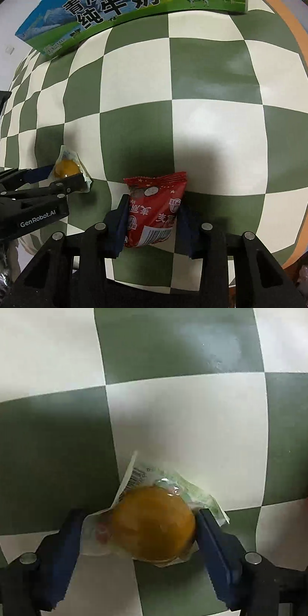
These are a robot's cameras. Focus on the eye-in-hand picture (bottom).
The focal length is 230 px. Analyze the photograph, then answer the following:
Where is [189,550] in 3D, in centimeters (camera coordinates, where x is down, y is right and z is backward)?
(4.3, 1.8, -10.7)

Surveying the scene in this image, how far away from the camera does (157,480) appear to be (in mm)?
106

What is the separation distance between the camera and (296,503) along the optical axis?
4.54 inches

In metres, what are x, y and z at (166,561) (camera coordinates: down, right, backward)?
(0.046, 0.006, -0.101)

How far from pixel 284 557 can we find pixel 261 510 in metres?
0.040

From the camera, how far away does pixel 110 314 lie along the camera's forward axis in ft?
0.291

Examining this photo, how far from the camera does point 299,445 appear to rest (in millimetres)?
105

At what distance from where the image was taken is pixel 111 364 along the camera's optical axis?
94 millimetres

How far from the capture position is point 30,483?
104mm

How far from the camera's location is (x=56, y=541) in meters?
0.086

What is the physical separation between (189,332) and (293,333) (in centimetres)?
5.6

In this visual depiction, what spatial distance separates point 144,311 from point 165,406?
0.146 ft

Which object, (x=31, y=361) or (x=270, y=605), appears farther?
(x=31, y=361)

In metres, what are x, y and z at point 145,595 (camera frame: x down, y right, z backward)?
(0.079, -0.004, -0.122)

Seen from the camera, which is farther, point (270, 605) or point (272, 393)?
point (272, 393)

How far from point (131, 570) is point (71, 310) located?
137 millimetres

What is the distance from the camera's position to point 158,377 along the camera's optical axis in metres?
0.096

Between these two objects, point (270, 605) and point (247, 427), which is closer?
point (270, 605)

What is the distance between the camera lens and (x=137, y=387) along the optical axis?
0.318ft

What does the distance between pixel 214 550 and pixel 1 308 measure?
153 mm

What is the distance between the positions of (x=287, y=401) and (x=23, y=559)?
13.4cm
